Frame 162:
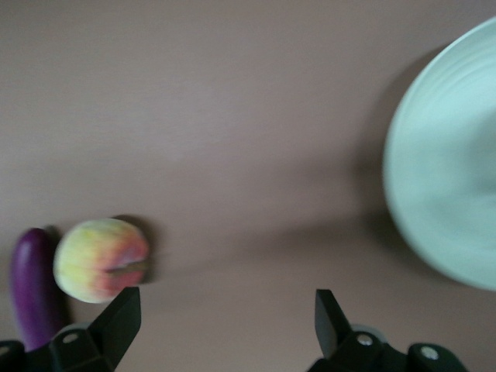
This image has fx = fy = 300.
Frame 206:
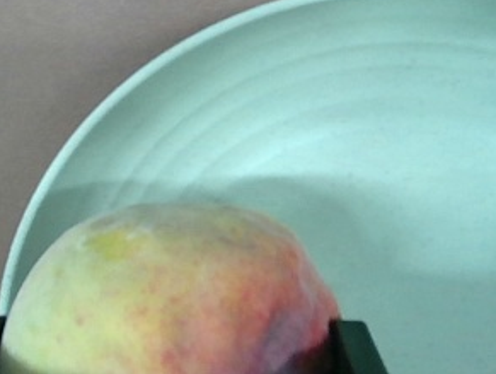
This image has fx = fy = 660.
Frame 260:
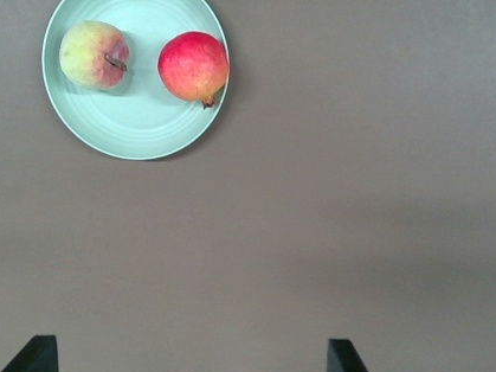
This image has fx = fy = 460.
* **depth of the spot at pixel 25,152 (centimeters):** 59.5
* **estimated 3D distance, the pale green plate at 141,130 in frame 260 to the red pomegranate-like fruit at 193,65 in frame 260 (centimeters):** 12.9
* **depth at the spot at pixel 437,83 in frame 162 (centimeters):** 25.3
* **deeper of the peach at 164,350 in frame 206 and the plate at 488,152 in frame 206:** plate
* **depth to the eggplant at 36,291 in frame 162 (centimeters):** 31.3
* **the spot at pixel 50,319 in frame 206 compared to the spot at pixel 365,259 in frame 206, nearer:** spot at pixel 50,319 in frame 206
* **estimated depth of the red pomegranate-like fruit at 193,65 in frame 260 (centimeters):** 50.2
